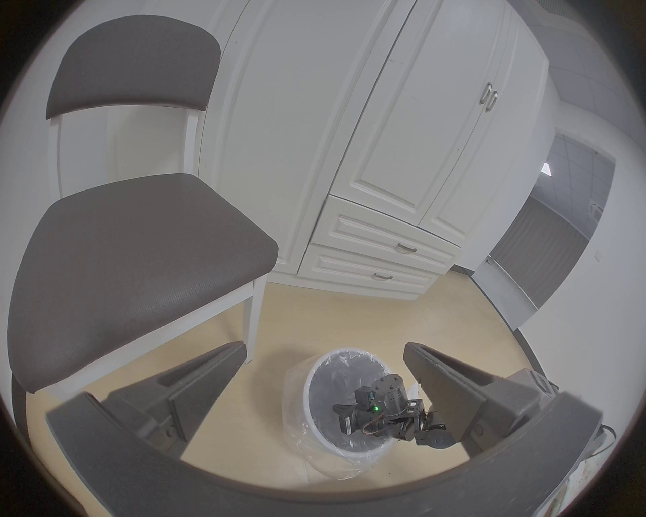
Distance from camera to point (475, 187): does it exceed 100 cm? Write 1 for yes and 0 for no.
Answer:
0
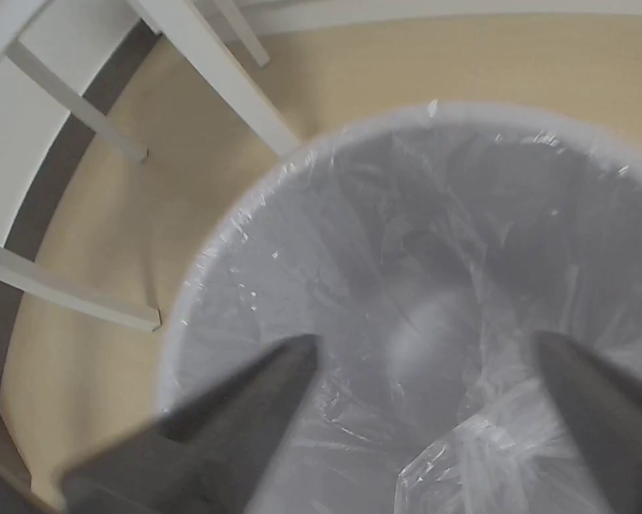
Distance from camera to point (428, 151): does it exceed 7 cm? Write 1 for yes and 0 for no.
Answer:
1
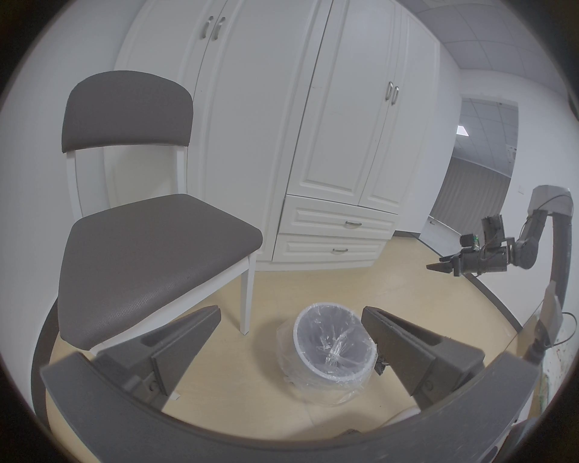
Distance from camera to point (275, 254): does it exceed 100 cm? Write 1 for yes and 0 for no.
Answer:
0
